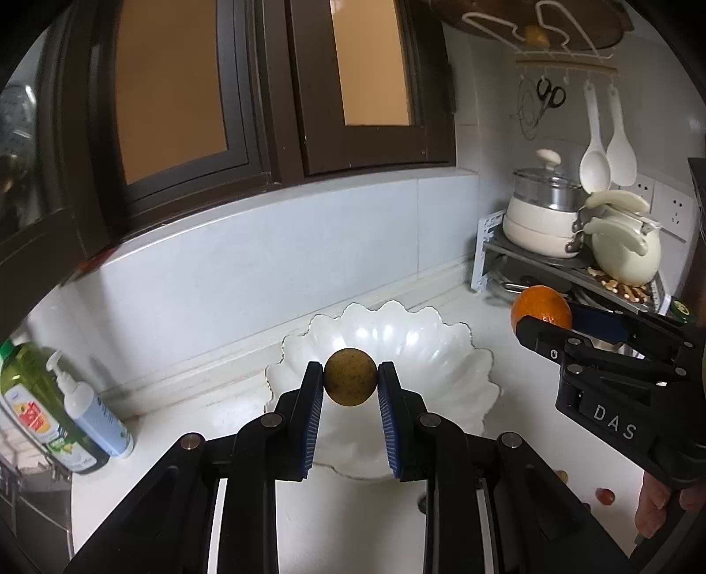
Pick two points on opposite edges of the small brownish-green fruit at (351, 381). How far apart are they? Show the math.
Physical size ≈ 2.7 cm
Opposite edges: (351, 348), (351, 407)
Size in pixels = 407 - 348 = 59 px
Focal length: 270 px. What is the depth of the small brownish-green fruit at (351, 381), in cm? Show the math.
Depth = focal length × physical size / size in pixels = 270 × 2.7 / 59 = 12.4 cm
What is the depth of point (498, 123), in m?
0.444
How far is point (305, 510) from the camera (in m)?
0.226
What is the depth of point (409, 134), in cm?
45.0
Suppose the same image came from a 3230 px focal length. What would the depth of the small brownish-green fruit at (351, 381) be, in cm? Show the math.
Depth = focal length × physical size / size in pixels = 3230 × 2.7 / 59 = 147.8 cm
